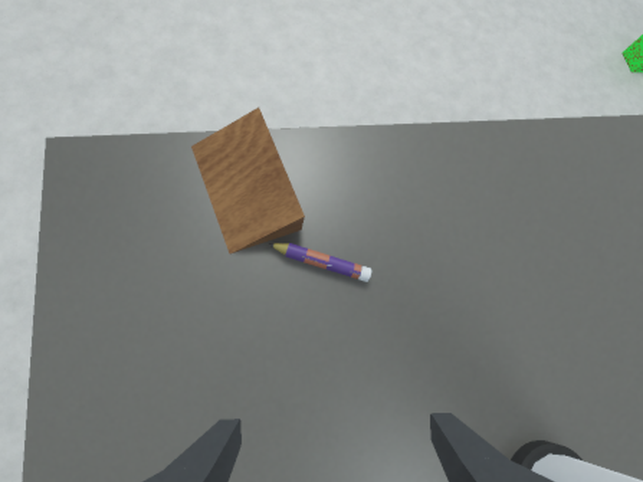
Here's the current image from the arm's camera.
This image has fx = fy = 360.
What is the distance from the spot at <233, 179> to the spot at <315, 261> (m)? 0.128
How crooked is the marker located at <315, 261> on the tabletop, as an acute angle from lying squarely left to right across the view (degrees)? 16
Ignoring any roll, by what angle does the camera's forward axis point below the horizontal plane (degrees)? 70
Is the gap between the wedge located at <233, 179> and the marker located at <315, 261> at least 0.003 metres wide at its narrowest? Yes
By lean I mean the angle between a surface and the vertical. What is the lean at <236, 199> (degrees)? 64
